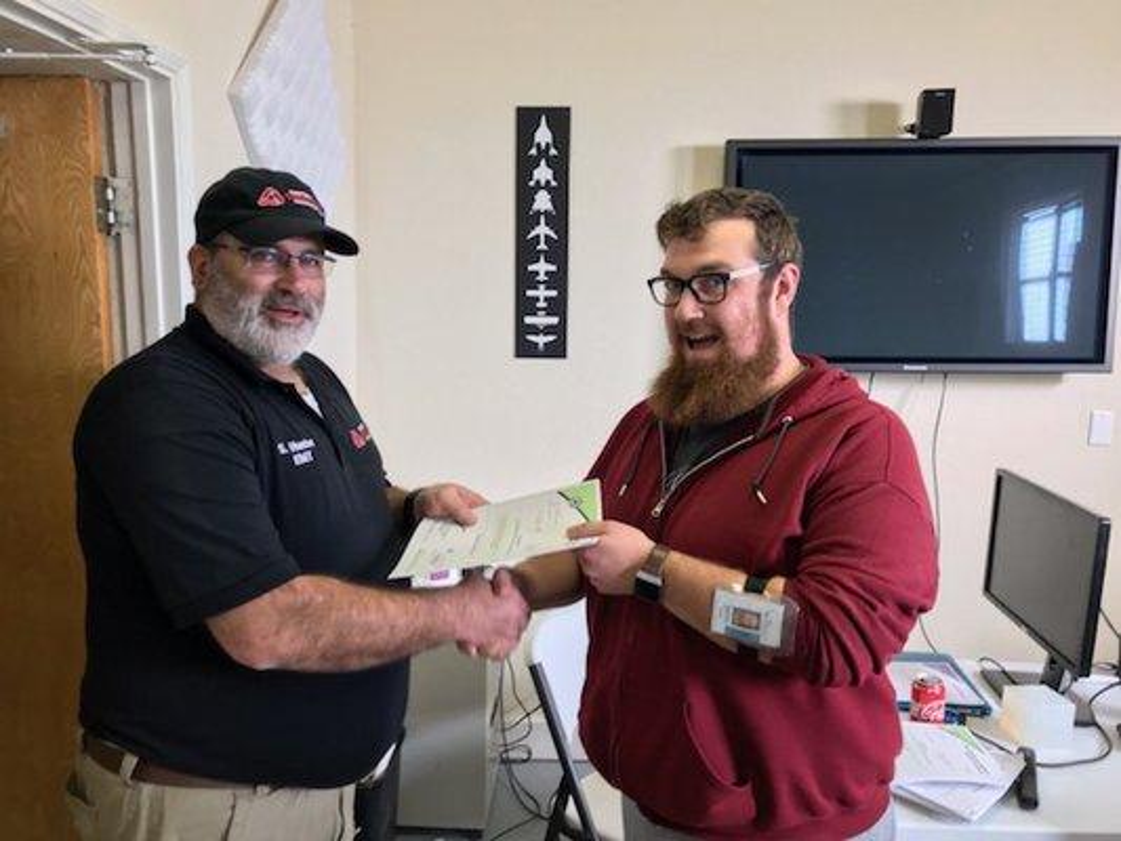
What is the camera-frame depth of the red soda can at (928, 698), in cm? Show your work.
Edges: (927, 672), (927, 722)
Real size across the view ≈ 11.0 cm
Size in the image = 722 − 672 = 50 px
Focal length ≈ 820 px
Depth = focal length × real size / size in the image = 820 × 11.0 / 50 = 180.4 cm
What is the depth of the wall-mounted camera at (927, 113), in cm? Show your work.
Edges: (904, 127), (953, 127)
Real size across the view ≈ 15.0 cm
Size in the image = 953 − 904 = 49 px
Depth = focal length × real size / size in the image = 820 × 15.0 / 49 = 251.0 cm
